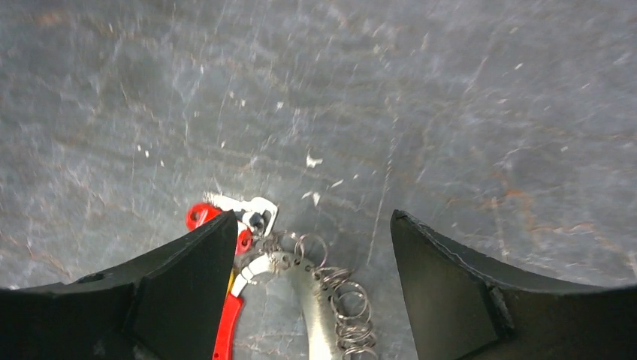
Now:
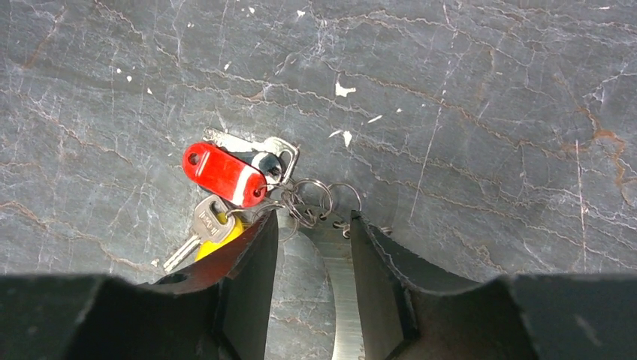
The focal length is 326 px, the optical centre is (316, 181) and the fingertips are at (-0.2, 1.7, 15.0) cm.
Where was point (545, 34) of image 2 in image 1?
[462, 119]
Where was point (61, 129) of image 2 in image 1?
[90, 193]
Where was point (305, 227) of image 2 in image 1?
[283, 271]
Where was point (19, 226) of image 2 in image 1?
[46, 274]
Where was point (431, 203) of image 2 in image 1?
[384, 250]
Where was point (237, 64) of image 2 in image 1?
[231, 142]
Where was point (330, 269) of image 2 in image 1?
[303, 306]
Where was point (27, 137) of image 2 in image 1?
[62, 200]
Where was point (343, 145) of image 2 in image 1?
[313, 204]
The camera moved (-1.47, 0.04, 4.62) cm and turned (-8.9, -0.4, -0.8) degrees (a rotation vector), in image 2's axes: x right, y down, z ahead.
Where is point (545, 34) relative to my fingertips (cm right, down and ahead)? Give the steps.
Same point in image 1: (462, 119)
Lens distortion: small
With the camera's turn undone = (462, 119) rotated by (8.9, 0.4, 0.8) degrees = (472, 66)
Disparity in x = 472 - 545 = -73 px
Pixels from centre = 472 - 316 = 156 px
Depth = (focal length · move right - pixels from centre · move ahead) / disparity = (326 · (-1.47) - 156 · 4.62) / (-73) = (-479.22 - 720.72) / (-73) = -1199.94 / (-73) = 16.4 cm
Right of the camera ≈ 11.7 cm
Down from the camera ≈ -7.5 cm
From the fingertips = (right, down, depth) - fingertips = (11.7, -7.5, 16.4) - (-0.2, 1.7, 15.0) = (11.9, -9.2, 1.4) cm
Is that point where the fingertips would close? no
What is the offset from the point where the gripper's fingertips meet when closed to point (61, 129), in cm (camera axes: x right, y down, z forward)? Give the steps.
Same point in image 1: (90, 193)
Lens distortion: small
With the camera's turn undone = (90, 193) rotated by (8.9, 0.4, 0.8) degrees = (92, 139)
Disparity in x = 92 - 61 = 31 px
Pixels from centre = 92 - 316 = -224 px
Depth = (focal length · move right - pixels from centre · move ahead) / disparity = (326 · (-1.47) - (-224) · 4.62) / 31 = (-479.22 - (-1034.88)) / 31 = 555.66 / 31 = 17.9 cm
Right of the camera ≈ -14.2 cm
Down from the camera ≈ -2.9 cm
From the fingertips = (right, down, depth) - fingertips = (-14.2, -2.9, 17.9) - (-0.2, 1.7, 15.0) = (-14.0, -4.6, 2.9) cm
Is that point where the fingertips would close? no
